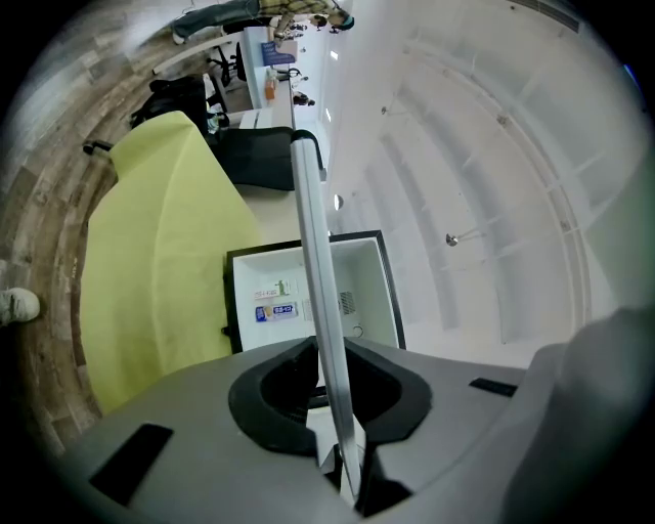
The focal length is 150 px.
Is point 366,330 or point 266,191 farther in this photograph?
point 266,191

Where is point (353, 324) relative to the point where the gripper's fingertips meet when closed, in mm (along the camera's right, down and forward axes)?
(91, 203, 470)

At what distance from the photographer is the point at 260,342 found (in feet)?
1.42

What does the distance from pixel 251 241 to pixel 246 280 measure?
0.999 ft

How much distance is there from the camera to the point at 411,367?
61 mm

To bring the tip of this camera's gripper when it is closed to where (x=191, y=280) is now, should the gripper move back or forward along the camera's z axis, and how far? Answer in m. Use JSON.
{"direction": "forward", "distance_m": 0.146}

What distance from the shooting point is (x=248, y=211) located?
0.66 metres

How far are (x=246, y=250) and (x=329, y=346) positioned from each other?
403mm

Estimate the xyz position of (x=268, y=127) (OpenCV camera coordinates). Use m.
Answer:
(-0.415, -0.924, 0.836)

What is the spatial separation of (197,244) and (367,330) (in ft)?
2.02

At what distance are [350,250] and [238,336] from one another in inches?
16.33

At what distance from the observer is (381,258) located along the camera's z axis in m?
0.43

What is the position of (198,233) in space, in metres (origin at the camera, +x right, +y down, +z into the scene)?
(-0.300, -0.061, 0.291)

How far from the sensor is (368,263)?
0.51 m

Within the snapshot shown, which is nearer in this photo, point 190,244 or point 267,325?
point 190,244

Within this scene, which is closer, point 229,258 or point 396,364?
point 396,364

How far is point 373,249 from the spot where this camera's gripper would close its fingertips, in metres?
0.39

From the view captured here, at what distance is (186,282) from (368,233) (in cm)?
46.9

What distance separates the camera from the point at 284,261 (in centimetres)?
47.2

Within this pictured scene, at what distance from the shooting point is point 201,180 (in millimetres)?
297

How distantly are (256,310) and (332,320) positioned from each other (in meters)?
0.46

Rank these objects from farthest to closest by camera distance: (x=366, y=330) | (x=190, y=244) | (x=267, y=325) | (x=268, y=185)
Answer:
(x=268, y=185)
(x=366, y=330)
(x=267, y=325)
(x=190, y=244)

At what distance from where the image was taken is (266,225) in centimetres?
81.7

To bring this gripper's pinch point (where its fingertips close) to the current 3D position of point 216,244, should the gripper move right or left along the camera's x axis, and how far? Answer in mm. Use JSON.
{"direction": "left", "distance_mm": 318}

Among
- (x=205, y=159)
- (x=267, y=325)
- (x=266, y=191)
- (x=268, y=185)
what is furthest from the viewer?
(x=266, y=191)

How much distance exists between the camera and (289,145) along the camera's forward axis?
841 mm

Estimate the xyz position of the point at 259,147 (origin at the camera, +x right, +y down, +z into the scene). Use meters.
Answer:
(-0.411, -0.671, 0.756)
